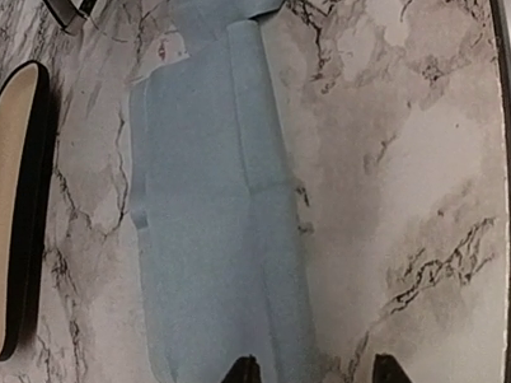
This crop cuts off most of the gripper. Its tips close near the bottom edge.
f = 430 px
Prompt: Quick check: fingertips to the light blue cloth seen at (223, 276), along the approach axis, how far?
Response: About 5.3 centimetres.

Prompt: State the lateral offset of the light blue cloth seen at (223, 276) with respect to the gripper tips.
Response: Left: 3.3 centimetres.

